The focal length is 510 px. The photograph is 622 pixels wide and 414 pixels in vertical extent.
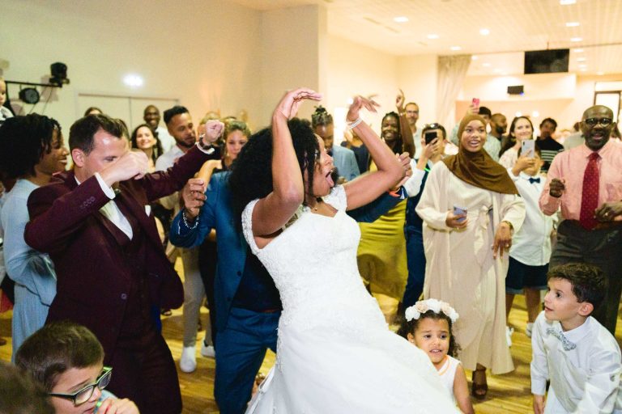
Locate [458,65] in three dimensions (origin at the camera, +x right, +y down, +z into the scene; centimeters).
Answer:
(435, -416, 1492)

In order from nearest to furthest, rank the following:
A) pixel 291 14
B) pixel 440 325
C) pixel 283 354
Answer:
pixel 283 354
pixel 440 325
pixel 291 14

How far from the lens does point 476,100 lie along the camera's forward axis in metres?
4.29

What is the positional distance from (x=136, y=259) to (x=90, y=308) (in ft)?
0.90

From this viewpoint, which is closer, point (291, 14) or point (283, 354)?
point (283, 354)

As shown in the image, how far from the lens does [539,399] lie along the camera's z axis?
2451 mm

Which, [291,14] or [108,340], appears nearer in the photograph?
[108,340]

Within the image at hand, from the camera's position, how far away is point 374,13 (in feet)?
31.7

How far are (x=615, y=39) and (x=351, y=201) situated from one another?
13.8 meters

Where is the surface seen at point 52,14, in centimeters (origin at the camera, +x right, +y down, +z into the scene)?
(-303, -225, 593)

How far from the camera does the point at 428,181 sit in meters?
3.46

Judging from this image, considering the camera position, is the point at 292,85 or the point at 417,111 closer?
the point at 417,111

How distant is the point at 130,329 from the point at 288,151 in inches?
40.0

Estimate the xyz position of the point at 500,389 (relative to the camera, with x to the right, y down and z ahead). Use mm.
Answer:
(1246, 1204, 3340)

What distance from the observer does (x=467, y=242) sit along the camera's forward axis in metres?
3.25

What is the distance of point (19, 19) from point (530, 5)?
8.16 meters

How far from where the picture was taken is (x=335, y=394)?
1492 mm

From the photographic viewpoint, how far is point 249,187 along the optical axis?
1.79 meters

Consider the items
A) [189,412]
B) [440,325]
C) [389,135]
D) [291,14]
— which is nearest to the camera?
[440,325]

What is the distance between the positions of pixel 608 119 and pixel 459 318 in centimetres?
159

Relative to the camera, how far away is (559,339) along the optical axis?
2.46 meters

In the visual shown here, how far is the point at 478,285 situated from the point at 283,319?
1.88 m

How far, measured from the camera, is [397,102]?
3.95 m
